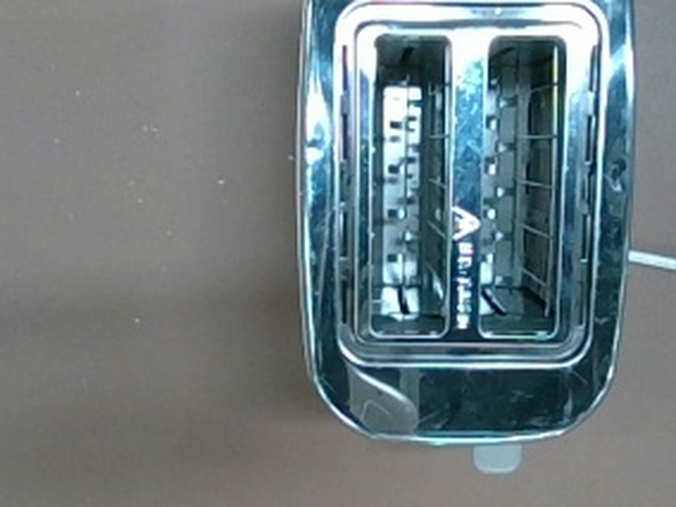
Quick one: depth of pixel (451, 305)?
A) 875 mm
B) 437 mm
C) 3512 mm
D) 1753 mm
B) 437 mm
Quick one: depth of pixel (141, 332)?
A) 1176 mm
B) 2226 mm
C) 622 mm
C) 622 mm
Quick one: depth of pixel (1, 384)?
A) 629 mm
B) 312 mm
A) 629 mm
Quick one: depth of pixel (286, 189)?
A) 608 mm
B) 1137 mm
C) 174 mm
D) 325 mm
A) 608 mm
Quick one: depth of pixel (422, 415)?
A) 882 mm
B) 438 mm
B) 438 mm
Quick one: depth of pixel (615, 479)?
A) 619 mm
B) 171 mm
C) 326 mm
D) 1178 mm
A) 619 mm
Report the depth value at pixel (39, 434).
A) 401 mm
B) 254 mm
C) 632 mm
C) 632 mm
